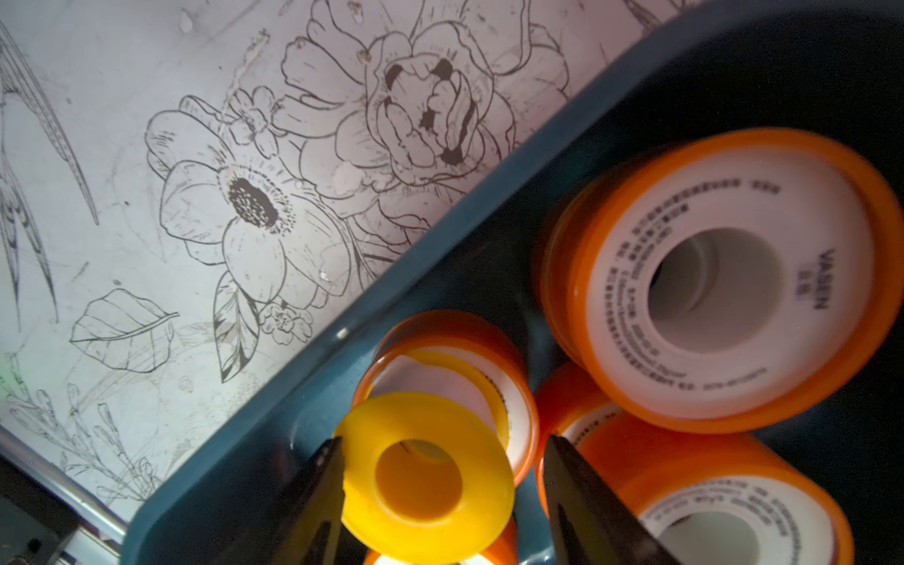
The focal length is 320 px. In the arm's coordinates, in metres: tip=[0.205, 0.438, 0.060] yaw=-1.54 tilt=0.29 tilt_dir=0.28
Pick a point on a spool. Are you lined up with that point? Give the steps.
Spool: at (720, 285)
Spot straight below the gripper: (446, 458)
Gap right in the image ≈ 0.078 m
Gap up in the image ≈ 0.050 m
Image right, in the arm's axes = (cos(yaw), sin(yaw)) = (cos(-1.54), sin(-1.54)) = (0.031, -1.000)
Image up, in the arm's axes = (-sin(yaw), cos(yaw)) = (1.000, 0.031)
Move = gap right × image right + gap up × image up = 0.078 × (0.031, -1.000) + 0.050 × (1.000, 0.031) = (0.052, -0.076) m
Target = tip + move = (0.205, 0.438) + (0.052, -0.076) = (0.257, 0.362) m
Length of the move = √(0.052² + (-0.076)²) = 0.092 m
Lined up (within 0.02 m)? 0.092 ≥ 0.02, so no
